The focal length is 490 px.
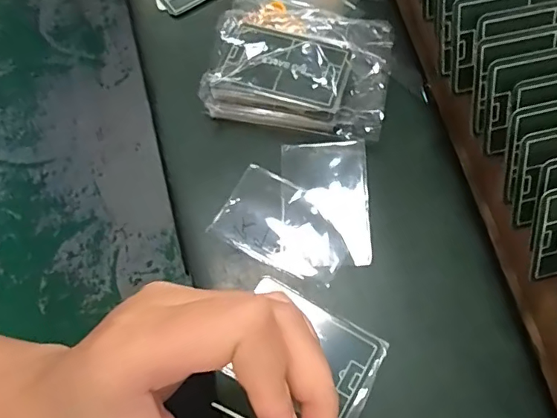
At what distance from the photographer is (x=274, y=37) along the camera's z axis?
0.35 metres

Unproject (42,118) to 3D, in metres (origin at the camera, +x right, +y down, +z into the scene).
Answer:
(-0.587, -0.226, 1.295)

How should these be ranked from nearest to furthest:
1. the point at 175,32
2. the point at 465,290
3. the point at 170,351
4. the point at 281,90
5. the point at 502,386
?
the point at 170,351 < the point at 502,386 < the point at 465,290 < the point at 281,90 < the point at 175,32

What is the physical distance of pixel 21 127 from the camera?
1.30 metres

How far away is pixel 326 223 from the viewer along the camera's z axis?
12.63 inches

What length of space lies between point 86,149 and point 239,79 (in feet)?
3.47

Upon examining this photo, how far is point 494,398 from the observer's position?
0.26m

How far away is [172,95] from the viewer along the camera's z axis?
14.63 inches

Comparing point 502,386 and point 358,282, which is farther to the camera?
point 358,282

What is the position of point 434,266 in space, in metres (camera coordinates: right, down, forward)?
(0.099, 0.037, 0.299)

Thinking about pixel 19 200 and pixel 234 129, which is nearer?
pixel 234 129

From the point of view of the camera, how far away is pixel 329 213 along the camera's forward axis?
1.059 ft

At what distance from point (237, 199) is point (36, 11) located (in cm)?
143.6

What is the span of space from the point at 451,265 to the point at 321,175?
10.5cm

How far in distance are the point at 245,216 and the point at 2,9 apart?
1.50m

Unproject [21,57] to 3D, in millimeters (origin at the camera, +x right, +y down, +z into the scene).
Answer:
(-696, -413, 1420)

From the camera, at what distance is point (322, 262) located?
0.31m

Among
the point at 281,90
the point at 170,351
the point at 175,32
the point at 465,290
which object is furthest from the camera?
the point at 175,32

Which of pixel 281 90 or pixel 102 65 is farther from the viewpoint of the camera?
pixel 102 65

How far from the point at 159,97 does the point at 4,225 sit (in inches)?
41.11

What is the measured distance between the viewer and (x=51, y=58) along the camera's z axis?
4.608ft

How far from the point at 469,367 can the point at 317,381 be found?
148 mm

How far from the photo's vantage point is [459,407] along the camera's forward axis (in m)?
0.26
